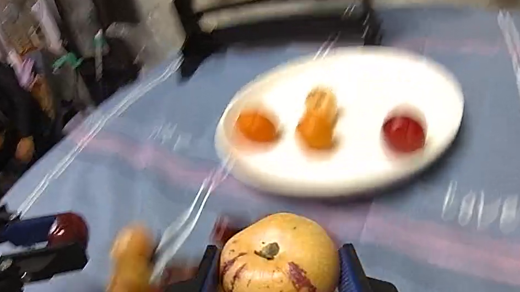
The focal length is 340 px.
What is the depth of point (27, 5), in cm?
149.1
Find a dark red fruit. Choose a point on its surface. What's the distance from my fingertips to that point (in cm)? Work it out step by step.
Where the fingertips would meet: at (285, 261), depth ~ 12.9 cm
Dark red fruit: at (404, 133), depth ~ 27.2 cm
Forward = object depth - fingertip depth = 27.2 - 12.9 = 14.3 cm
Right of the fingertips ~ 10.2 cm
Down from the fingertips ~ -6.6 cm
Distance = sqrt(forward**2 + right**2 + down**2) = sqrt(14.3**2 + 10.2**2 + (-6.6)**2) = 18.8 cm
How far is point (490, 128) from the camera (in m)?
0.29
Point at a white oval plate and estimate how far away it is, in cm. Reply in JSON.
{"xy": [370, 81], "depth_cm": 39.4}
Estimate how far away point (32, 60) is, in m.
1.60
